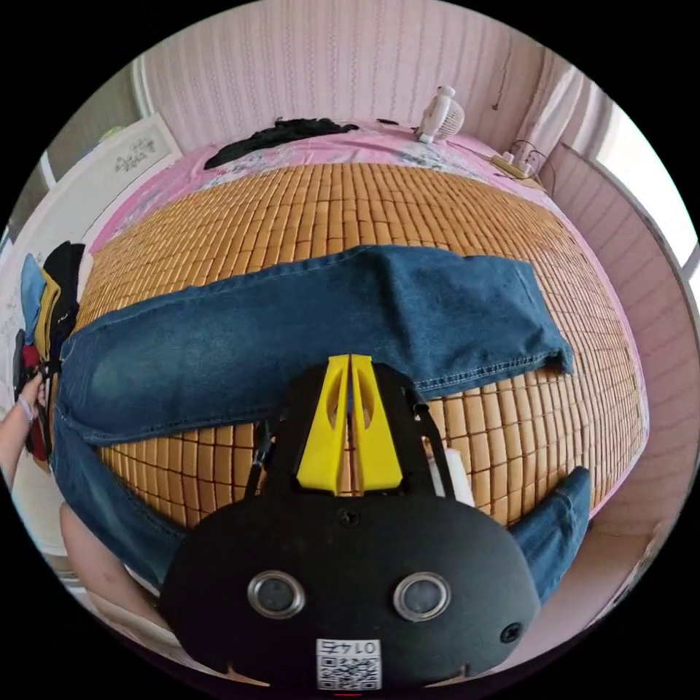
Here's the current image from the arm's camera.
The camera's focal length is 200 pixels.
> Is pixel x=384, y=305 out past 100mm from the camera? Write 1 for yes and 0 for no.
1
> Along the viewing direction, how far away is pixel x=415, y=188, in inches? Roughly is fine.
Roughly 15in
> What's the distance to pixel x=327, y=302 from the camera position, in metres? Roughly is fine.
Roughly 0.25m
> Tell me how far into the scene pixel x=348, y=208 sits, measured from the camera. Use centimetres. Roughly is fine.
Roughly 33cm
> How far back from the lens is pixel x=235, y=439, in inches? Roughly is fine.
Roughly 8in
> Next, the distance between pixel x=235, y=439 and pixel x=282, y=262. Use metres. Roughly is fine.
Roughly 0.25m
